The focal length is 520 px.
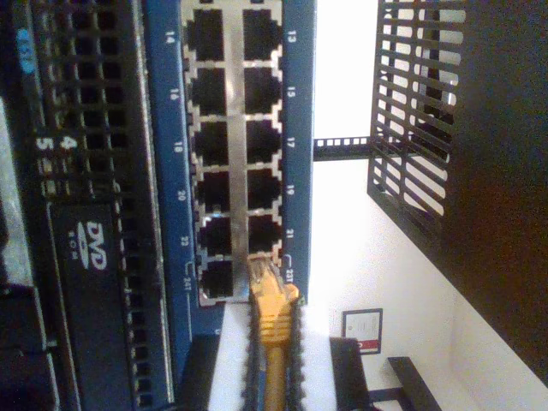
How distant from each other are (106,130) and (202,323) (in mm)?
68

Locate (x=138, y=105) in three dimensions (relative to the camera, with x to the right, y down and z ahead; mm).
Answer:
(-35, -24, 127)

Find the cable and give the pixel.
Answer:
[274, 337]

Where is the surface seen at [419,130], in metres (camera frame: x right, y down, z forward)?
(0.122, -0.064, 0.460)

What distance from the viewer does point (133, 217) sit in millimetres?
136

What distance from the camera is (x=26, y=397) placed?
149 millimetres

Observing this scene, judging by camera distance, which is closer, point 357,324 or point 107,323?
point 107,323

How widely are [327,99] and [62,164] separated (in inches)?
50.48

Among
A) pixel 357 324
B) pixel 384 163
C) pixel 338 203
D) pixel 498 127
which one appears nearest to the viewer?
pixel 498 127

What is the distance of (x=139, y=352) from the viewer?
15.2 cm

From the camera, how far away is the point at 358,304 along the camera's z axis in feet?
13.276

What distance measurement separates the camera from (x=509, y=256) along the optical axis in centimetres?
32.7

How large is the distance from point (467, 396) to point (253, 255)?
15.485 feet

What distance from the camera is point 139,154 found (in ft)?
0.431

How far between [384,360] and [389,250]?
1.051 metres

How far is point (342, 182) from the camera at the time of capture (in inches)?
138.33

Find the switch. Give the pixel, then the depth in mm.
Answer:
[162,110], 137 mm

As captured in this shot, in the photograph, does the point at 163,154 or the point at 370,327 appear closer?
the point at 163,154

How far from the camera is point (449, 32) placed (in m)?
0.395
